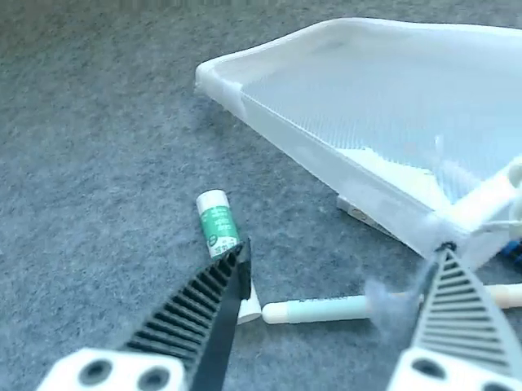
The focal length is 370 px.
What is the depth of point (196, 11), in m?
0.339
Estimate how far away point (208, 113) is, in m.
0.283
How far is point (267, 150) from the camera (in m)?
0.260
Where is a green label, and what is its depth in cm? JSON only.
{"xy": [220, 231], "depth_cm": 21.9}
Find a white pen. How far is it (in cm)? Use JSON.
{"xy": [351, 307], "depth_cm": 19.5}
